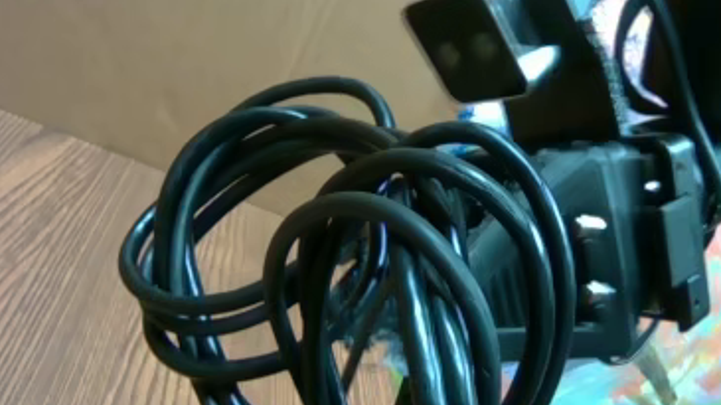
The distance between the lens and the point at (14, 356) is 20.3 inches.
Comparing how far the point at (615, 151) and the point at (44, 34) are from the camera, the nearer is the point at (615, 151).
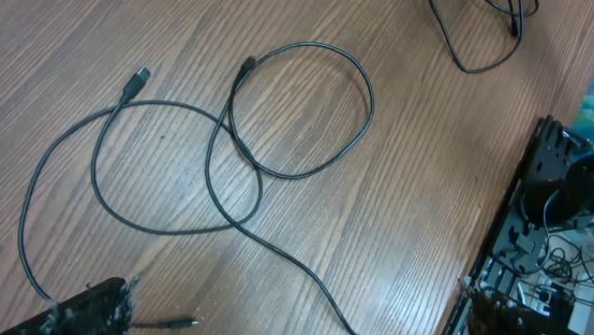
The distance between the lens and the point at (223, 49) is 17.6 inches.
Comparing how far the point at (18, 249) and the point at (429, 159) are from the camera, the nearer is the point at (18, 249).
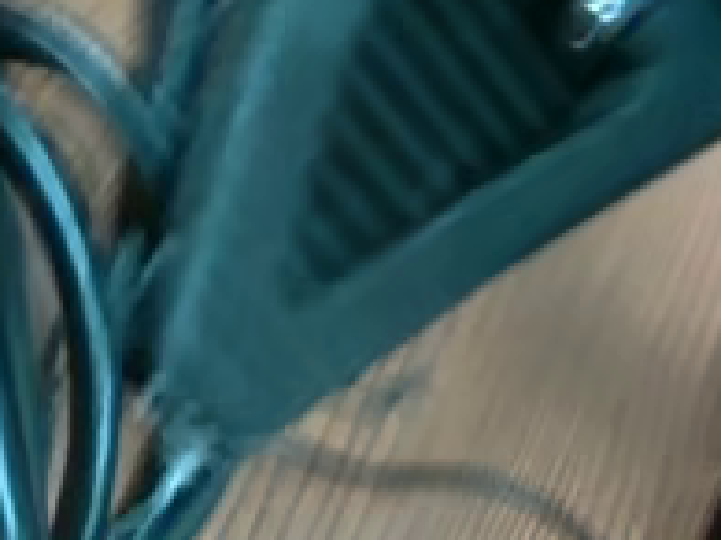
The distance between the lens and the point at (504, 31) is 5.2 inches.
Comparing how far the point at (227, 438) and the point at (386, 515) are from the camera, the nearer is the point at (227, 438).
